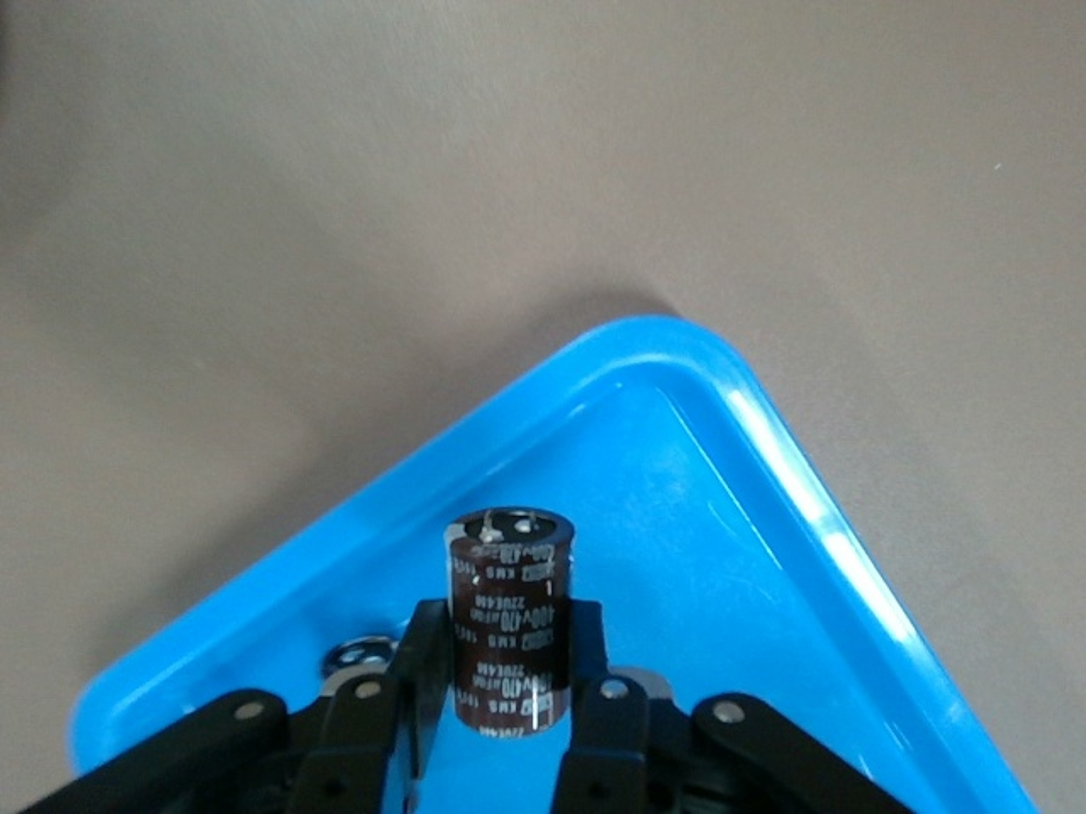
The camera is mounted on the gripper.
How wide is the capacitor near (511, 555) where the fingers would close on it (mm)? 26
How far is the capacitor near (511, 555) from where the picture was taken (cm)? 14.2
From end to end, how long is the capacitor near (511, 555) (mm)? 52
